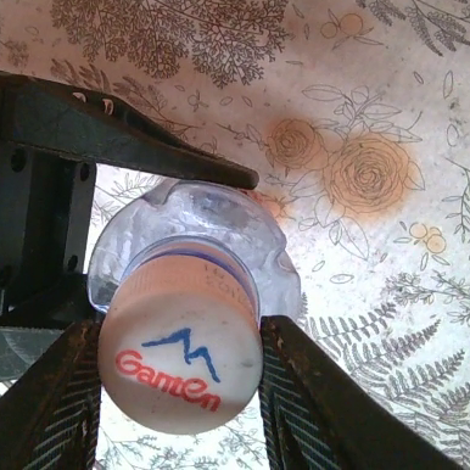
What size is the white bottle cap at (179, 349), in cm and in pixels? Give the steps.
Physical size ≈ 3.5 cm
Opposite edges: (171, 248), (186, 434)
Size in pixels = √((186 - 171)² + (434 - 248)²) = 187 px
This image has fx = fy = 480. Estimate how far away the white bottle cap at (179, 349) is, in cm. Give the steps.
Depth = focal length · physical size / size in pixels = 480 · 3.5 / 187 = 9.0 cm
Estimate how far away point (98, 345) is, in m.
0.089
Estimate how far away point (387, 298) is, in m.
0.247
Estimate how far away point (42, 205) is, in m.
0.177
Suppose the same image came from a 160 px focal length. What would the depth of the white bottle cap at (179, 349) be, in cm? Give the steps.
Depth = focal length · physical size / size in pixels = 160 · 3.5 / 187 = 3.0 cm
